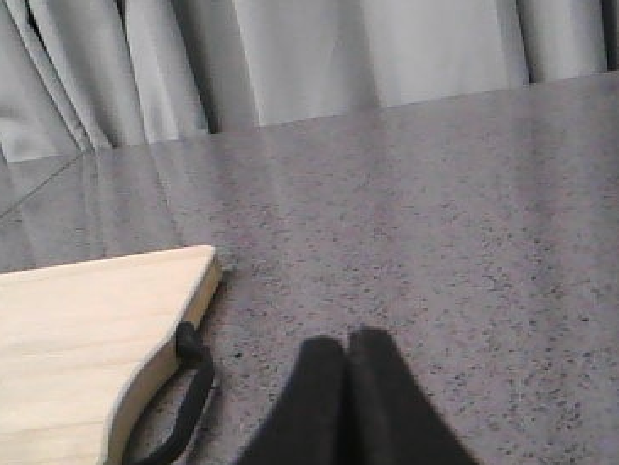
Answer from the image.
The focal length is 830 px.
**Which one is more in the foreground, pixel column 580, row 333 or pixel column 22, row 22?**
Pixel column 580, row 333

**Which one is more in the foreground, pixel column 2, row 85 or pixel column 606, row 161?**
Pixel column 606, row 161

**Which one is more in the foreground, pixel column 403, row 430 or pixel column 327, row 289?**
Pixel column 403, row 430

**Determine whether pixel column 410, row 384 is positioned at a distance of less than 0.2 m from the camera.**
Yep

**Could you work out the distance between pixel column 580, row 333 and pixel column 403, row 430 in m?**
About 0.260 m

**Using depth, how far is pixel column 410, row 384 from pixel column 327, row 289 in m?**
About 0.312 m

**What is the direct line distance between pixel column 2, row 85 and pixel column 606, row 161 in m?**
About 0.548 m

